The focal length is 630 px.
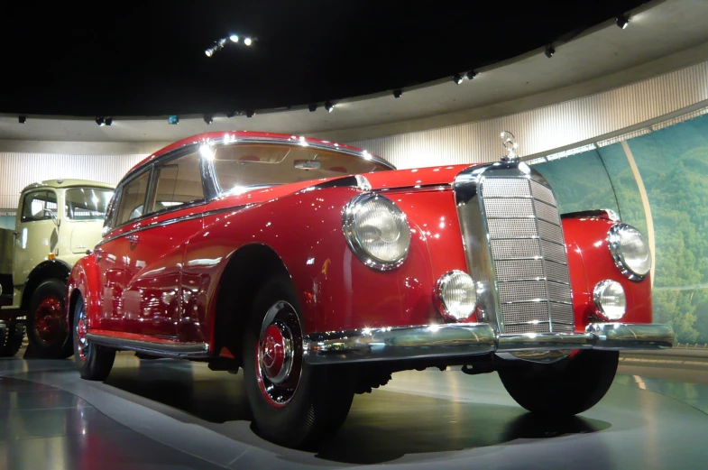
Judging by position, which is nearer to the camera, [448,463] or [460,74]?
[448,463]

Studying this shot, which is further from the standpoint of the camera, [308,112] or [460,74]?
[308,112]

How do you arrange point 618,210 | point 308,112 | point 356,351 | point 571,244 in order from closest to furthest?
1. point 356,351
2. point 571,244
3. point 618,210
4. point 308,112

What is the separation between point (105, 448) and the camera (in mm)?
2508

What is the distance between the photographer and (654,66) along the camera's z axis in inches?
330

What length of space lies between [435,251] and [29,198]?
23.3ft

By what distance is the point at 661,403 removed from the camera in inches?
146

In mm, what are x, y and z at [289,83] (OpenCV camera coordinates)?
(-1003, -2374, 9922)

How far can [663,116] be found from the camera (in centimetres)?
646

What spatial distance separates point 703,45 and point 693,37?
0.20 m

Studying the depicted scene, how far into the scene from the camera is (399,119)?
11367 mm

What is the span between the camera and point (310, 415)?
2.33 metres

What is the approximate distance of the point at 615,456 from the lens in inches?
91.4

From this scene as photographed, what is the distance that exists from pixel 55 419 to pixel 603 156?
6127mm

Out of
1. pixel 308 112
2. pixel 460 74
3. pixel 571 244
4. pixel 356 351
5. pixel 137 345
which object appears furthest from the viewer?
pixel 308 112

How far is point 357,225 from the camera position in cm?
225

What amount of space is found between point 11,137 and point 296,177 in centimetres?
1114

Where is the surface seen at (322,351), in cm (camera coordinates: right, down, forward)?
(-11, 39, 214)

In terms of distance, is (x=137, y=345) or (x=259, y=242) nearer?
(x=259, y=242)

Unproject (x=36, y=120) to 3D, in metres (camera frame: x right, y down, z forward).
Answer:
(-5.69, -2.05, 11.35)

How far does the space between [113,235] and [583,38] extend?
6006mm

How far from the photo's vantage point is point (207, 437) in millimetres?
2713

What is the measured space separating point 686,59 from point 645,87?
57 cm
